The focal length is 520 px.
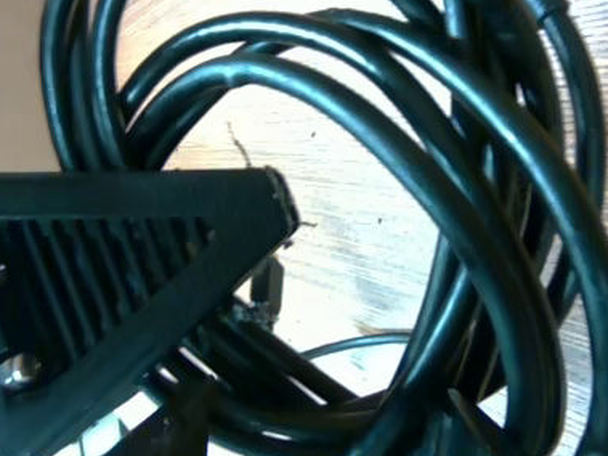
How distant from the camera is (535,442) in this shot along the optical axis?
85mm

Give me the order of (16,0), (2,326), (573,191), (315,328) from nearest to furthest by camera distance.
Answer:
(573,191) → (2,326) → (315,328) → (16,0)

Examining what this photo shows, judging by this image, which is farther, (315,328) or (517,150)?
(315,328)

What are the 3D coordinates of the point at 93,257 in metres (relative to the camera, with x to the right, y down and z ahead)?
(-0.042, 0.006, 0.107)

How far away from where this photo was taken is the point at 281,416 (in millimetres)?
110

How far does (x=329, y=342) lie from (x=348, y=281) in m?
0.048

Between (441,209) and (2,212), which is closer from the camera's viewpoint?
(441,209)

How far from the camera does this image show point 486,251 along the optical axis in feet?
0.267

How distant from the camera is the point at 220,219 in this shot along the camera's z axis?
0.354ft

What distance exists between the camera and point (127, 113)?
12.2cm

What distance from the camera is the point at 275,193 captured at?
10.9 centimetres

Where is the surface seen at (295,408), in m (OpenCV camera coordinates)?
(-0.002, 0.039, 0.114)

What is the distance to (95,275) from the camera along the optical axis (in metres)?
0.106

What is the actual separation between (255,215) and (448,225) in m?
0.042

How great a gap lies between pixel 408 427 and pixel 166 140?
0.261 feet

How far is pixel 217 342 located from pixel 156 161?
0.044 meters

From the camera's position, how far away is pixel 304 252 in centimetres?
32.6

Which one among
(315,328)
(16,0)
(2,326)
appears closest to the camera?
(2,326)

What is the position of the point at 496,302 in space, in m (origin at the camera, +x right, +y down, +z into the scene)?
(0.031, 0.012, 0.082)

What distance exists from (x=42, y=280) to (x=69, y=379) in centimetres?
2.0

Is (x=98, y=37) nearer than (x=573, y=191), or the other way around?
(x=573, y=191)

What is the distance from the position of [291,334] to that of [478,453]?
0.289 metres

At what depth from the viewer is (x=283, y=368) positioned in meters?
0.117
